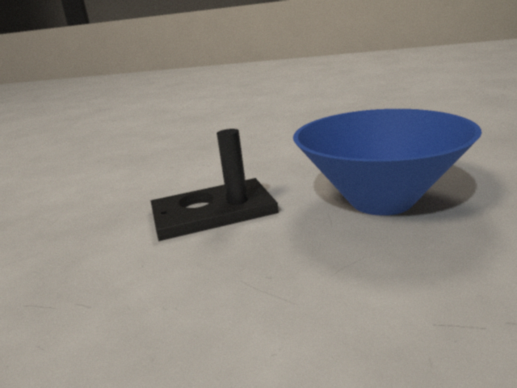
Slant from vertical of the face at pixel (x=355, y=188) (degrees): 36
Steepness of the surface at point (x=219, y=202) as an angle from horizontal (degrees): 0
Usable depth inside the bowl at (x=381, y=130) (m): 0.045
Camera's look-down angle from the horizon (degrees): 24
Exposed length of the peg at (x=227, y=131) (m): 0.049
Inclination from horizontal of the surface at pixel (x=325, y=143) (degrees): 54
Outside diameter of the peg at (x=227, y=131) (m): 0.015
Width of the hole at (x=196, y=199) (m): 0.026
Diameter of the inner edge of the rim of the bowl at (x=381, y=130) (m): 0.105
